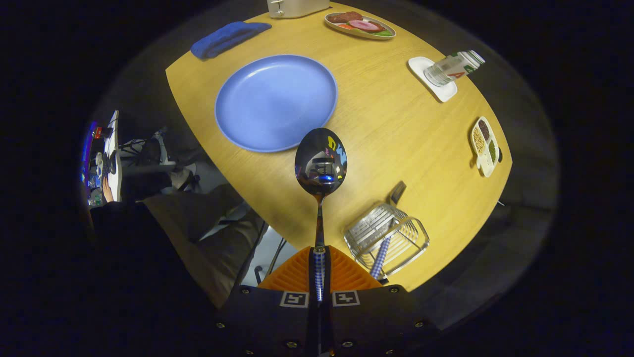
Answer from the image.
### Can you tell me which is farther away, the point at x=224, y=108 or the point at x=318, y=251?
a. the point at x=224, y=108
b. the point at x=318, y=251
a

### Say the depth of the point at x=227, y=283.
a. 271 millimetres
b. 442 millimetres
a

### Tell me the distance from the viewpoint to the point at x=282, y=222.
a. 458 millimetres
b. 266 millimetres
b

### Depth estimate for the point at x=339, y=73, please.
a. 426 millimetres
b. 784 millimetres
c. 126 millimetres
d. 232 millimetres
d

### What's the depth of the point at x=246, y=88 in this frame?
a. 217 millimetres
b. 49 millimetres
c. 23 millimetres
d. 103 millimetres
a

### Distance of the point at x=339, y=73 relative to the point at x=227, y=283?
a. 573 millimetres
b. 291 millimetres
a

